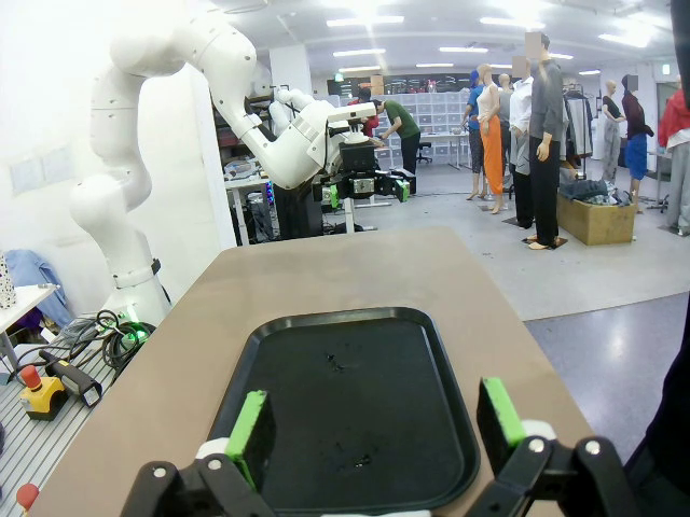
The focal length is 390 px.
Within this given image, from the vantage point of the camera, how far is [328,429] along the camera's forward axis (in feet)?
1.21

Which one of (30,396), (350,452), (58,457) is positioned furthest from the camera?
(30,396)

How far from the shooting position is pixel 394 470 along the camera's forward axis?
306 mm

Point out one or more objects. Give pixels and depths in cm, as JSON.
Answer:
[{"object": "tray", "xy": [345, 399], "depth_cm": 40.6}]

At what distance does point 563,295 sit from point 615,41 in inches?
200.60

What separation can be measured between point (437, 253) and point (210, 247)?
58.09 inches

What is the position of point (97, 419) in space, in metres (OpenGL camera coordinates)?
(-0.302, -0.186, -0.405)

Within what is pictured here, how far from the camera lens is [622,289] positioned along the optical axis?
225.5 cm

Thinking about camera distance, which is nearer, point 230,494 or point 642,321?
point 230,494

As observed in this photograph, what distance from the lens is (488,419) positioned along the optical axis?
0.12m

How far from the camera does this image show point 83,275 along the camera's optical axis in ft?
6.95

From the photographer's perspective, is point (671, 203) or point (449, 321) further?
point (671, 203)

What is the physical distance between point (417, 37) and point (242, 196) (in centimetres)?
408.8

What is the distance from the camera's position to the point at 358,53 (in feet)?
17.68

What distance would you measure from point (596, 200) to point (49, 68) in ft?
13.85

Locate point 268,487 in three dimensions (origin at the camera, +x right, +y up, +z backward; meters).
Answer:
(-0.061, -0.189, -0.305)

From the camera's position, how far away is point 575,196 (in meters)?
3.15

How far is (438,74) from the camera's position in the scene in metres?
5.37
